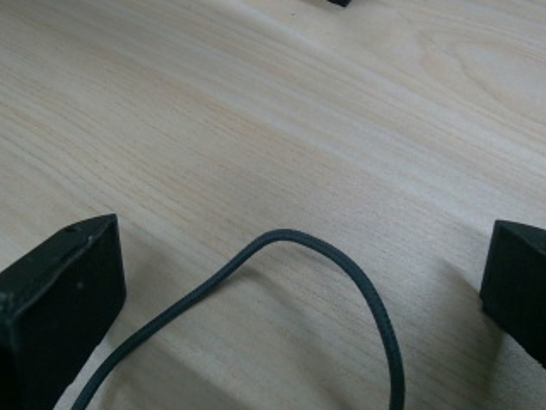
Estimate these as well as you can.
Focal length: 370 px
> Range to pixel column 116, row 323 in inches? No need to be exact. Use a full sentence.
In this image, the depth of pixel column 116, row 323 is roughly 4 inches.
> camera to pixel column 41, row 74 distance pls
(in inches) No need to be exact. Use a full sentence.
From the lens, pixel column 41, row 74 is about 5 inches away.
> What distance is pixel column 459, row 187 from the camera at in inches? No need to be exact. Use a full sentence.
The picture puts pixel column 459, row 187 at a depth of 5 inches.
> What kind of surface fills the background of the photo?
A light wood-grain surface
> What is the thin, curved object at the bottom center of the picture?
It is a dark cable or cord bent into an arch.
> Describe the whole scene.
A robot's or hand-held gripper's two black fingers reach in from the lower left and right edges over a pale wood-grain surface. A dark cord arches up between them from the bottom of the view. A small part of a black object is just visible at the top edge, and the rest of the surface is mostly bare.
